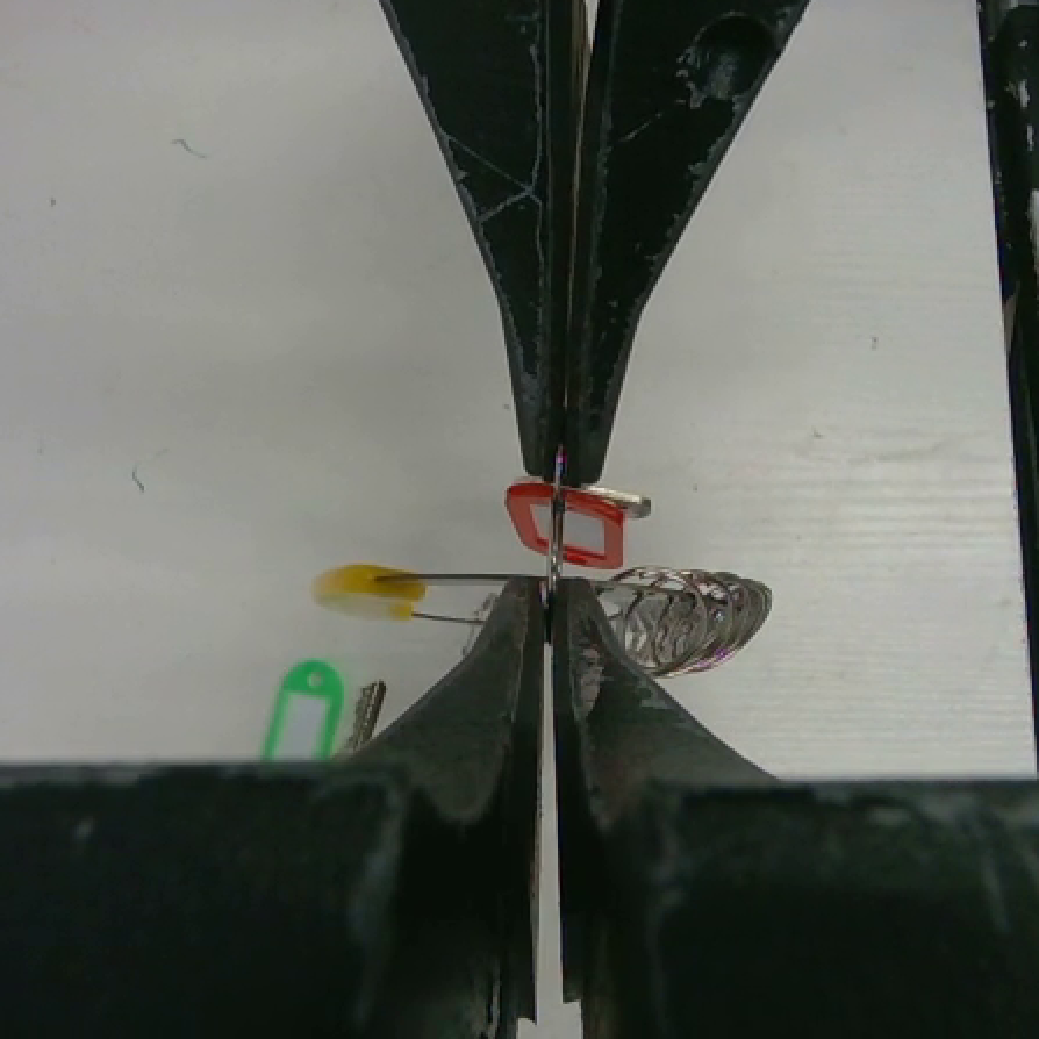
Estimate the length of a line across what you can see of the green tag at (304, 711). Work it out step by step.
True span: about 2.5 cm
Edges: (275, 704), (345, 721)
Span in the image = sqrt((345 - 275)^2 + (721 - 704)^2) = 72 px
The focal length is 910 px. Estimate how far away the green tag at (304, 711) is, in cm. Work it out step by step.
Depth = focal length * true span / span in the image = 910 * 2.5 / 72 = 31.6 cm
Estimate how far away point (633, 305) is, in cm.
11.6
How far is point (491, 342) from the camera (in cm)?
32.7
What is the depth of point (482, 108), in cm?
9.5
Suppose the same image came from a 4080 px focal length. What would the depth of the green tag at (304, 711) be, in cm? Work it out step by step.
Depth = focal length * true span / span in the image = 4080 * 2.5 / 72 = 141.7 cm
